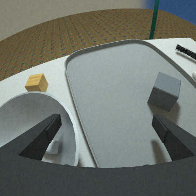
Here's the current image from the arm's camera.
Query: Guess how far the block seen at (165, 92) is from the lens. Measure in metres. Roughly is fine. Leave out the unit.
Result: 0.13
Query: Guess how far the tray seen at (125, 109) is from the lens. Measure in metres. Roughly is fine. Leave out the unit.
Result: 0.16
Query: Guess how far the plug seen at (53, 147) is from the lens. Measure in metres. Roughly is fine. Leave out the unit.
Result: 0.12
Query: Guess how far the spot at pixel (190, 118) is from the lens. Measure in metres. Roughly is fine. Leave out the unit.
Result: 0.14
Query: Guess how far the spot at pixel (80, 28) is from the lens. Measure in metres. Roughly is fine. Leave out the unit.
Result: 2.40
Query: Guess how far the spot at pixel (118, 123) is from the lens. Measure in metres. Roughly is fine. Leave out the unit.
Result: 0.15
